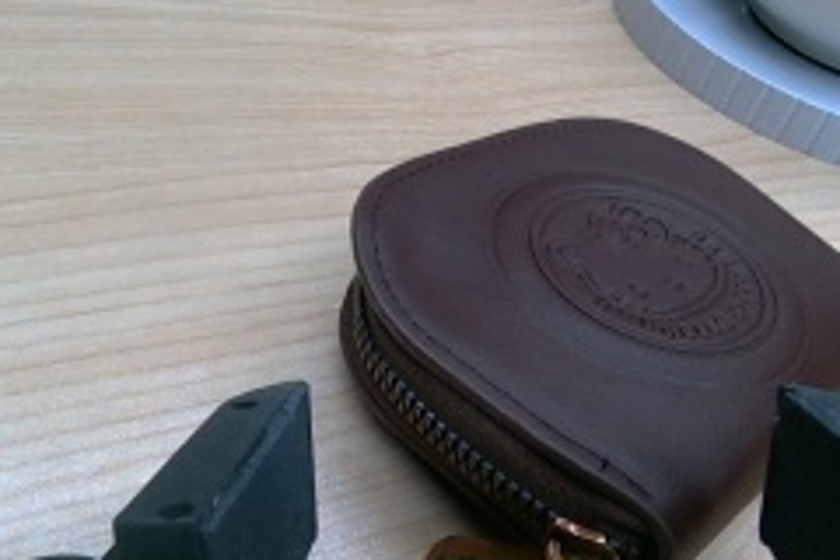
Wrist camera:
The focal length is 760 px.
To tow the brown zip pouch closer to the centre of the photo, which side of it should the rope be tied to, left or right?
left
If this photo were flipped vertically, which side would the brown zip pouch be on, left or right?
right
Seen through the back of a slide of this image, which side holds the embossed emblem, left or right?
left
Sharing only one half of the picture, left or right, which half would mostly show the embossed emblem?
right
